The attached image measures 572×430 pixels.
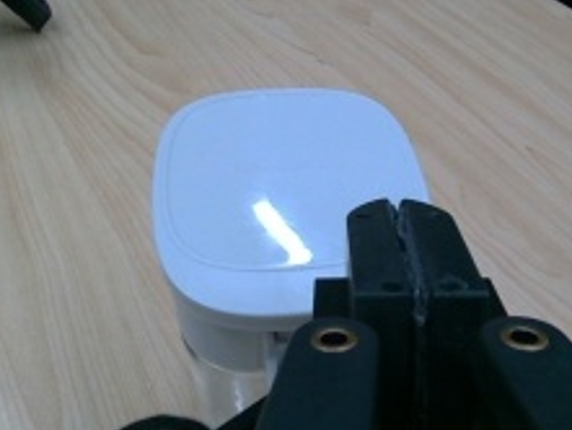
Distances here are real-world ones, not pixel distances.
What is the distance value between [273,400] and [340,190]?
0.095 m

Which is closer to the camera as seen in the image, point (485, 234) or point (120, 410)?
point (120, 410)

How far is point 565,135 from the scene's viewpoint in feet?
1.159

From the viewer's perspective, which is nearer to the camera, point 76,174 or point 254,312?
point 254,312

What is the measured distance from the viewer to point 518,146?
0.346 metres

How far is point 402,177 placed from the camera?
0.152 meters

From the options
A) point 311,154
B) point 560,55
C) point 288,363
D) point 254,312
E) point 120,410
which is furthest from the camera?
point 560,55

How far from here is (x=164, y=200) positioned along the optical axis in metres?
0.154

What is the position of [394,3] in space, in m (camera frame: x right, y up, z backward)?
(0.094, 0.182, -0.475)

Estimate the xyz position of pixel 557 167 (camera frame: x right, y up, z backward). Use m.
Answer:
(0.169, 0.030, -0.333)

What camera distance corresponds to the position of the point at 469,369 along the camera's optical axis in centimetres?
7.6

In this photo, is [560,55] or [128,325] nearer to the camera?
[128,325]

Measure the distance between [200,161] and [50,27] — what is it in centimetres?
33.5

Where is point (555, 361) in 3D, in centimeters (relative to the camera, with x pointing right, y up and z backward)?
(3.1, -1.7, -6.2)

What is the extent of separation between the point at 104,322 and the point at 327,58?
24.9 centimetres

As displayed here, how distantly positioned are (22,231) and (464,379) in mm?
272

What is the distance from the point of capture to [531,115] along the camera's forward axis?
36.9cm

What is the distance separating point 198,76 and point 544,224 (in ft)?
0.805

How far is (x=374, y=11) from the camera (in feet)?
1.522

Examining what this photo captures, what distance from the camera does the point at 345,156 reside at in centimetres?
15.8

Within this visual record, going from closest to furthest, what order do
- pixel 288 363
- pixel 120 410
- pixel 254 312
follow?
pixel 288 363
pixel 254 312
pixel 120 410

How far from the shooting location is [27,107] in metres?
0.367
